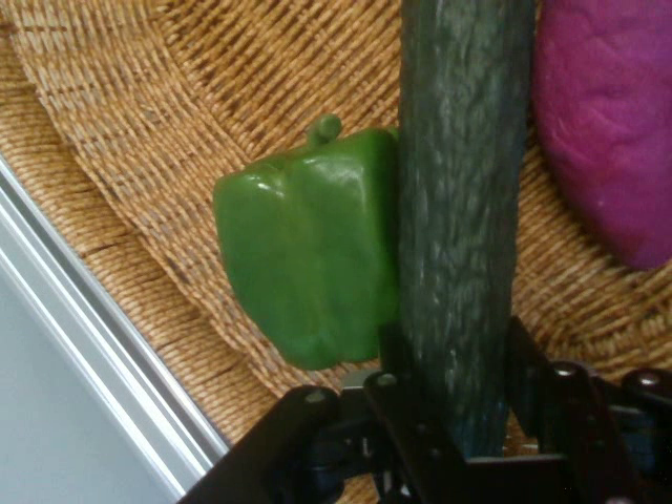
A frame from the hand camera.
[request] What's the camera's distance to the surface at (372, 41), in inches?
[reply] Roughly 9.2 inches.
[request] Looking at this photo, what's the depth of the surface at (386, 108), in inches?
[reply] Roughly 9.3 inches.
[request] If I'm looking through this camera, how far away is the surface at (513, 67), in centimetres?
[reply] Roughly 15.4 centimetres.
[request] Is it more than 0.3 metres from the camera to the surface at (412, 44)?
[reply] No.
